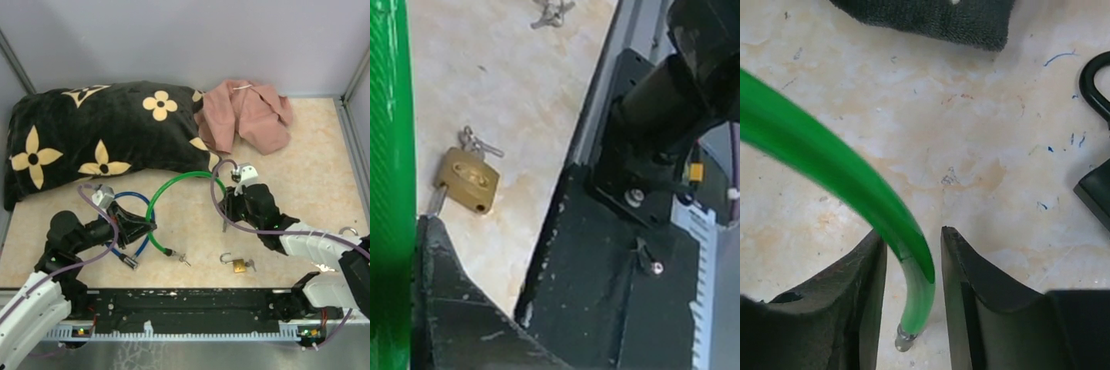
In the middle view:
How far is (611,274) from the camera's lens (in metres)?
0.469

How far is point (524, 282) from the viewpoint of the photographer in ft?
1.404

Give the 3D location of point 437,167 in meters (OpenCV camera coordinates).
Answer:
(-0.073, -0.011, 0.427)

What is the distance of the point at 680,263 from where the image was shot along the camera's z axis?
1.700 ft

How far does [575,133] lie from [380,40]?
1.467ft

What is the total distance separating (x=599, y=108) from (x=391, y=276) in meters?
0.469

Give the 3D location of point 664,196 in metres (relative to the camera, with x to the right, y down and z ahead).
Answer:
(0.076, 0.007, 0.543)

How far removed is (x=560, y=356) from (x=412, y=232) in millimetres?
44

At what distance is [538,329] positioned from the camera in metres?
0.090

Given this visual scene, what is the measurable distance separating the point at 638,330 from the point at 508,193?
0.377 ft

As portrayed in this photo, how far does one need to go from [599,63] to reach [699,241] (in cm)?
17.7

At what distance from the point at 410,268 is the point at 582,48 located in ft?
1.708

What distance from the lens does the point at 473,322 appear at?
0.294ft

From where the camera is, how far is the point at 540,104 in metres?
0.533

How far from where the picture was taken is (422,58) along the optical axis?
1.555 feet

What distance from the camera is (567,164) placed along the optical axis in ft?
1.698

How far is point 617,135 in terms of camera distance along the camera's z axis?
21.62 inches

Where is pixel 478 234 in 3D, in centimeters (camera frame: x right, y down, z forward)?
(-4.7, 3.0, 41.8)
